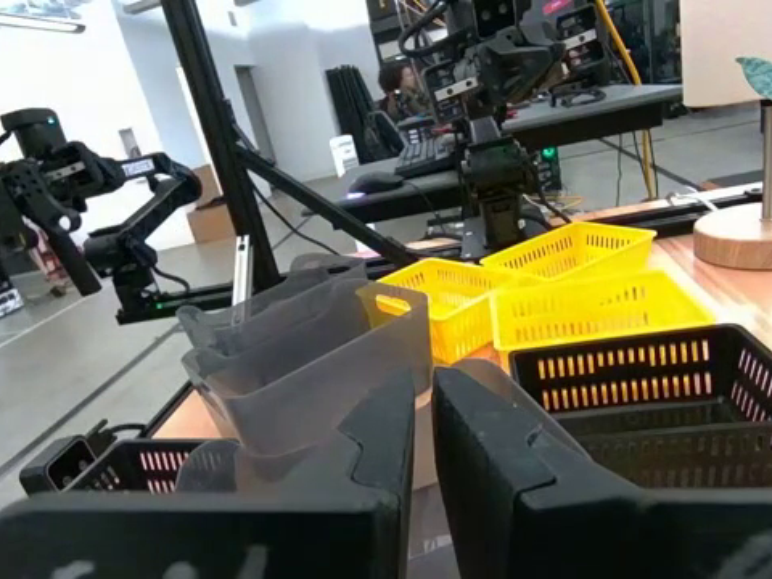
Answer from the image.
Are the jaws located right of the black basket seen at (682, 404) in this frame?
A. No
B. Yes
A
Should the gripper move up or down in the image if it needs to get away from the black basket seen at (682, 404)?
A. down
B. up
B
